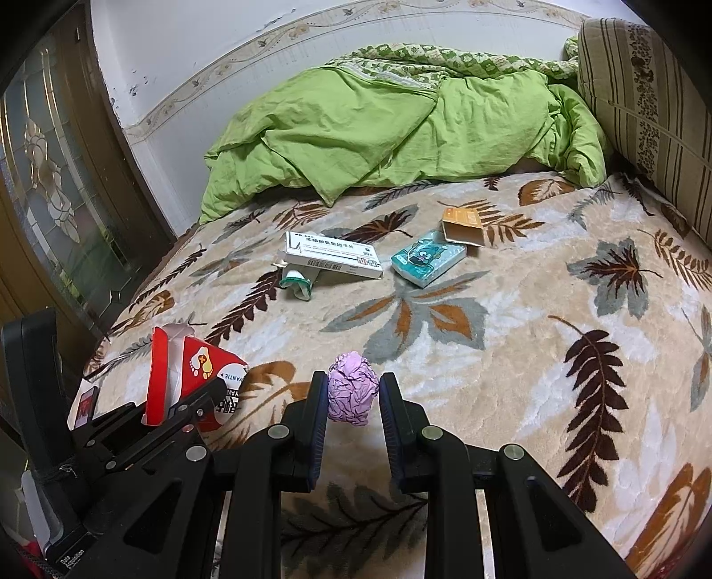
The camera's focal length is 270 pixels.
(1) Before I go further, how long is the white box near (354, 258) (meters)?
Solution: 0.111 m
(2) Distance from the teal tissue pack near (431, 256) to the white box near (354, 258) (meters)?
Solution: 0.085 m
